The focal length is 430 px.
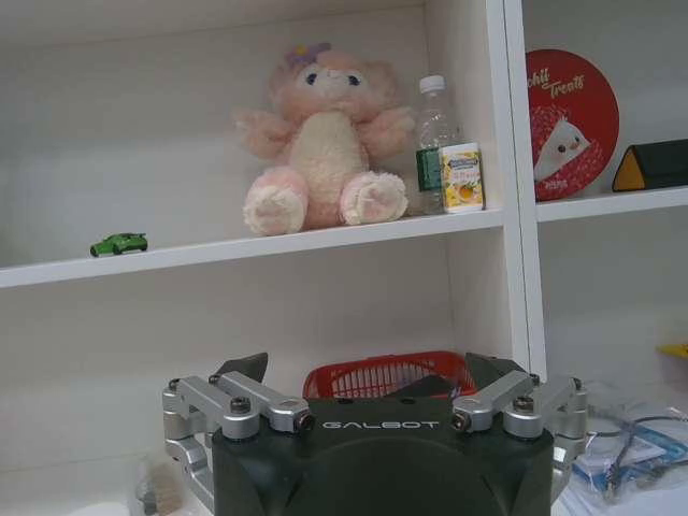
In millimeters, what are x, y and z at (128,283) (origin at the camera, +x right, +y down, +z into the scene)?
(-354, 32, 685)

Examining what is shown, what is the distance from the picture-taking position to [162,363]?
2.305 feet

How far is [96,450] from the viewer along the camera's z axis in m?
0.71

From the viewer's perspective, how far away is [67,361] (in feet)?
2.28

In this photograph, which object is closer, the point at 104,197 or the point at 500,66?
the point at 500,66

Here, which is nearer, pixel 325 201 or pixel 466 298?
pixel 325 201

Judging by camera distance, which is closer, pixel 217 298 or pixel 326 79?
pixel 326 79

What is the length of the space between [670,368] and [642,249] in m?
0.22

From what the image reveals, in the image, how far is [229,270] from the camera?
2.265 ft

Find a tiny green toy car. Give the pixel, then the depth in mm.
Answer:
(118, 244), 495 mm

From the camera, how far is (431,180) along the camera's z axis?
0.55 meters

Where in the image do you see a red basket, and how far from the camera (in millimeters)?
[386,377], 709 millimeters

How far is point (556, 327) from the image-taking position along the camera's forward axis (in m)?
0.73

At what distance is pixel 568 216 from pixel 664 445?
1.074 ft

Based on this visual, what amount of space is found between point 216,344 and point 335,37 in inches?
20.89

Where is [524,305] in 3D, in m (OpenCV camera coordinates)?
(0.200, 0.047, 0.472)

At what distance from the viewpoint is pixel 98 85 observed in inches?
25.59

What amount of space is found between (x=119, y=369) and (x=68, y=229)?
243mm

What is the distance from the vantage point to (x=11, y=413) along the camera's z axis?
70.1cm
